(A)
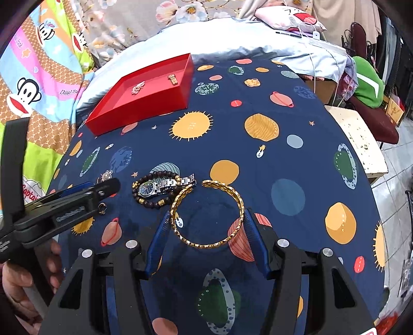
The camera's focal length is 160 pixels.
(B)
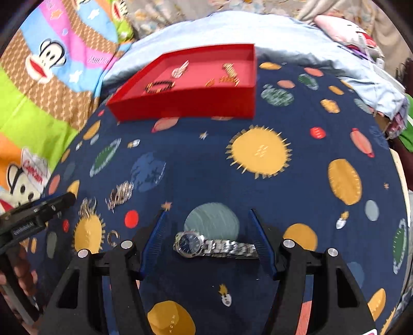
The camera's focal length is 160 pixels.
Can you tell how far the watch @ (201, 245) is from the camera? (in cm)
Roughly 12.7 centimeters.
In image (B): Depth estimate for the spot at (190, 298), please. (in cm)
Roughly 10.5 centimeters.
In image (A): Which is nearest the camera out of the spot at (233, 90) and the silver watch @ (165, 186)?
The silver watch @ (165, 186).
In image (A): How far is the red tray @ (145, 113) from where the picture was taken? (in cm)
Roughly 27.4 centimeters.
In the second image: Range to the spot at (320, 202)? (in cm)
Roughly 12.4 centimeters.
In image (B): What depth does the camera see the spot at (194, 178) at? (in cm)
Roughly 16.6 centimeters.
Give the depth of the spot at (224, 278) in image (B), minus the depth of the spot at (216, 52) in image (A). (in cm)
-27.7 centimeters.
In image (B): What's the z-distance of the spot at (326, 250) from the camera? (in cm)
Roughly 6.1 centimeters.
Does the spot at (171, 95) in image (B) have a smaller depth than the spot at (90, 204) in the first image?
No.
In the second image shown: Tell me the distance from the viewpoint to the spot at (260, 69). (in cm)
Roughly 27.2 centimeters.
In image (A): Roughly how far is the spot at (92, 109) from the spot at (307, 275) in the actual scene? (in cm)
Roughly 75.6 centimeters.
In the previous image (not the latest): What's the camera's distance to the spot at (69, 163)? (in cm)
Roughly 29.3 centimeters.
